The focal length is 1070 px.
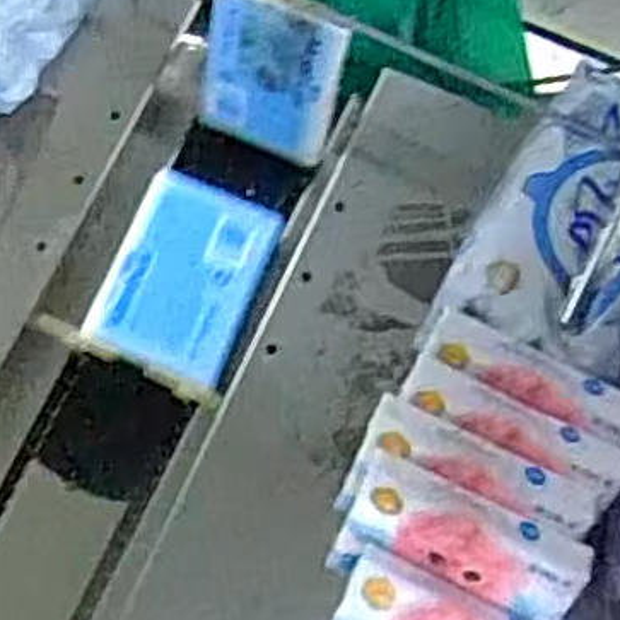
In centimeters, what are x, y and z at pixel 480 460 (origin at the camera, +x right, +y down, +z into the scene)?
(8.6, 7.5, 56.6)

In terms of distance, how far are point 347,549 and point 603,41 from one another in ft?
1.293

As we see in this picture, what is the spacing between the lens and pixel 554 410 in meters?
0.567

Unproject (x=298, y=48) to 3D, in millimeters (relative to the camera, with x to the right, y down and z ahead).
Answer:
(-7, -155, 626)

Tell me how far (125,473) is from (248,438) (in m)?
0.108

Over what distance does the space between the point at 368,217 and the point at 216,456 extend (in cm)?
17.1

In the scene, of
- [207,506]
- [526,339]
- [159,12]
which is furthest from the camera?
[159,12]

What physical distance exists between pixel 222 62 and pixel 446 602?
336mm

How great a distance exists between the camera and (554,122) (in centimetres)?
59.5

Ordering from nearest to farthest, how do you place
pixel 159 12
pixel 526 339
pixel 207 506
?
pixel 526 339
pixel 207 506
pixel 159 12

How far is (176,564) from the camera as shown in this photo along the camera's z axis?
0.634 metres

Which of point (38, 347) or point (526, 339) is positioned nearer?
point (526, 339)

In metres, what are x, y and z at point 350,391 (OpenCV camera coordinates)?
(0.023, 0.047, 0.649)

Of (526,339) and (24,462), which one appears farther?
(24,462)

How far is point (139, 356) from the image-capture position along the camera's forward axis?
2.159 ft

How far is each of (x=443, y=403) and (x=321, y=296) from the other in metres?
0.120

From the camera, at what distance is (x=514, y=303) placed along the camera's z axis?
575 mm

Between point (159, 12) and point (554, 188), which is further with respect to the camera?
point (159, 12)

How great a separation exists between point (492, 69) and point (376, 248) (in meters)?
0.171

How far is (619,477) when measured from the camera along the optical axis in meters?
0.562

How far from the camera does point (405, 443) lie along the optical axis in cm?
57.1

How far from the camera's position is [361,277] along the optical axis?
25.95 inches

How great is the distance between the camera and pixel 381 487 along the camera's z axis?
0.568 m
